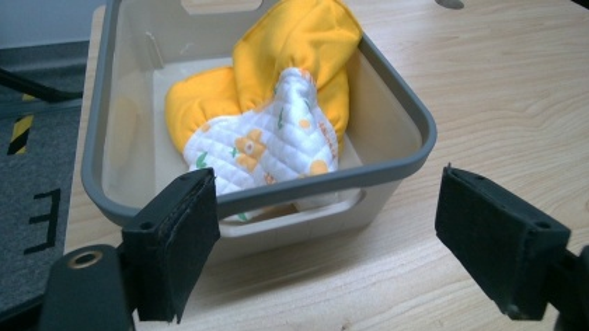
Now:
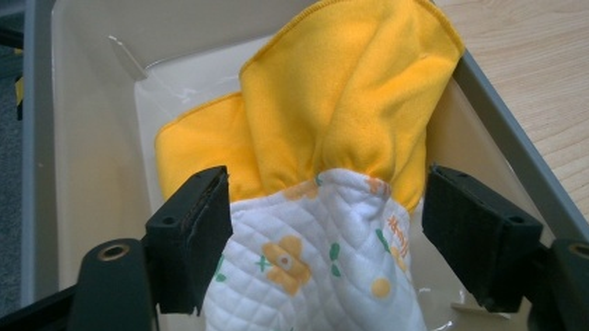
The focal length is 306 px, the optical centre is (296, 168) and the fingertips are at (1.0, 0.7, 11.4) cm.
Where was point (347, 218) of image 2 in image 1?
[288, 92]
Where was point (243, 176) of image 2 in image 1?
[227, 104]
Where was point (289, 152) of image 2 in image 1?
[259, 88]
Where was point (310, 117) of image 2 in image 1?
[272, 51]
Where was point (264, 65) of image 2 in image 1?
[249, 42]
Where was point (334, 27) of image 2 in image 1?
[289, 10]
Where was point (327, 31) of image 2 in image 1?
[286, 12]
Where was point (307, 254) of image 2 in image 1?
[265, 138]
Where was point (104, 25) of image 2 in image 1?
[145, 23]
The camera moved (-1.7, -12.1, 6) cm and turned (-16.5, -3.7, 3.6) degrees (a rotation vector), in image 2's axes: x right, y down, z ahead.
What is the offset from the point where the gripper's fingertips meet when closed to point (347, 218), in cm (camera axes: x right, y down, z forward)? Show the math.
In image 1: (288, 92)
Lens distortion: small
Without the rotation = (288, 92) rotated by (16.5, 3.7, -3.6) degrees = (300, -12)
Parallax in y = -12 - 218 = -230 px
Pixels from centre = -12 - 168 = -180 px
Depth = (focal length * move down - pixels from centre * move ahead) / parallax = (306 * (-12.1) - (-180) * 6) / (-230) = (-3702.6 - (-1080)) / (-230) = -2622.6 / (-230) = 11.4 cm
Right of the camera = (x - centre x) * depth / focal length = (347 - 296) * 11.4 / 306 = 1.9 cm
Down from the camera = (y - centre y) * depth / focal length = (218 - 168) * 11.4 / 306 = 1.9 cm
From the fingertips = (right, down, depth) - fingertips = (1.9, 1.9, 11.4) - (1.0, 0.7, 11.4) = (0.9, 1.2, 0.0) cm
Would closing now pinch that exact spot? maybe
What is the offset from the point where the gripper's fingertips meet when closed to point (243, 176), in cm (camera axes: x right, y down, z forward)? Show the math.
In image 1: (227, 104)
Lens distortion: small
Without the rotation = (227, 104) rotated by (16.5, 3.7, -3.6) degrees = (234, 9)
Parallax in y = 9 - 176 = -167 px
Pixels from centre = 9 - 168 = -159 px
Depth = (focal length * move down - pixels from centre * move ahead) / parallax = (306 * (-12.1) - (-159) * 6) / (-167) = (-3702.6 - (-954)) / (-167) = -2748.6 / (-167) = 16.5 cm
Right of the camera = (x - centre x) * depth / focal length = (243 - 296) * 16.5 / 306 = -2.9 cm
Down from the camera = (y - centre y) * depth / focal length = (176 - 168) * 16.5 / 306 = 0.4 cm
From the fingertips = (right, down, depth) - fingertips = (-2.9, 0.4, 16.5) - (1.0, 0.7, 11.4) = (-3.9, -0.3, 5.1) cm
Would closing now pinch that exact spot? no
